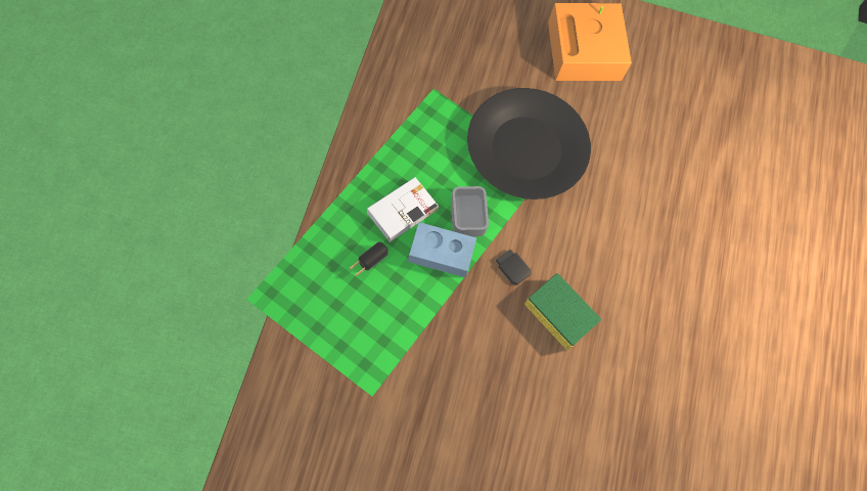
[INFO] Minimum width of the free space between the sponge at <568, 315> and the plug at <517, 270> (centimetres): 2.5
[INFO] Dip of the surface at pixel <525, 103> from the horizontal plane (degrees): 27
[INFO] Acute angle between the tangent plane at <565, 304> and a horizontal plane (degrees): 0
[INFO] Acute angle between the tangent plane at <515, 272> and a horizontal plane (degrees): 1
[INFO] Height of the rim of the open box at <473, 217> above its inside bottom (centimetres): 2.5
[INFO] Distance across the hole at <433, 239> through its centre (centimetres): 2.6
